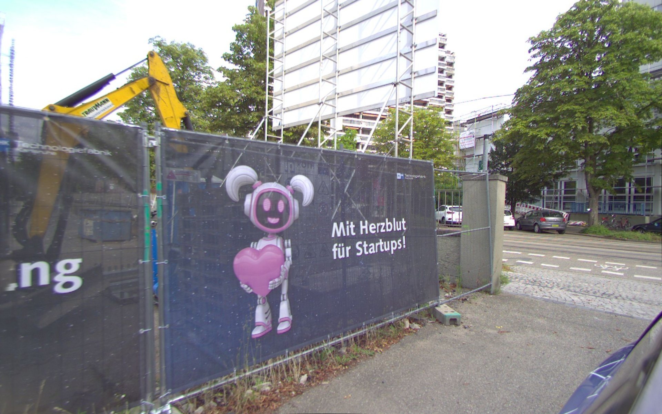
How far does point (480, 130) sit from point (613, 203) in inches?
581

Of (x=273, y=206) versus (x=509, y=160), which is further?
(x=509, y=160)

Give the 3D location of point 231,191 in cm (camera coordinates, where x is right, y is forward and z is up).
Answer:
(-75, 271, 9)

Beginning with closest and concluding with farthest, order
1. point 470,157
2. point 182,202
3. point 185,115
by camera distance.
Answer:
point 182,202, point 185,115, point 470,157

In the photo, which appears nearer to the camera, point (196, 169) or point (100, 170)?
point (100, 170)

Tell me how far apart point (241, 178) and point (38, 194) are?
1256 millimetres

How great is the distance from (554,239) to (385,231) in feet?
54.5

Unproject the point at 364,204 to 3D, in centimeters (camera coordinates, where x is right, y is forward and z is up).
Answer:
(41, 365, -2)

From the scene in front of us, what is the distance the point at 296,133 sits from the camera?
15085mm

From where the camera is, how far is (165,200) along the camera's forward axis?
2.35 metres

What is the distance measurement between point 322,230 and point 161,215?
1.47 meters

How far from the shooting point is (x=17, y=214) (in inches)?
71.5

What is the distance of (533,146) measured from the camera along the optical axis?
909 inches

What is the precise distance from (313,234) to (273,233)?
463mm

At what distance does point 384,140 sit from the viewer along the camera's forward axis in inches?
1263

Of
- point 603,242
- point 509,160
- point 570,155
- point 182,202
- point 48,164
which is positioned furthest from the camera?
point 509,160

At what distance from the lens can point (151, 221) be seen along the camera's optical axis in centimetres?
227

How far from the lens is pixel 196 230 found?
2.48m

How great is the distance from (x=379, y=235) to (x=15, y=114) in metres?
3.11

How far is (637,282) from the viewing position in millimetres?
7754

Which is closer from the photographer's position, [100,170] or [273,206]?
[100,170]

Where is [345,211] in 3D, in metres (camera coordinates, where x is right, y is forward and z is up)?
(0.19, 3.48, -0.08)

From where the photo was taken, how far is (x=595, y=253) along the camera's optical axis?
38.5 ft
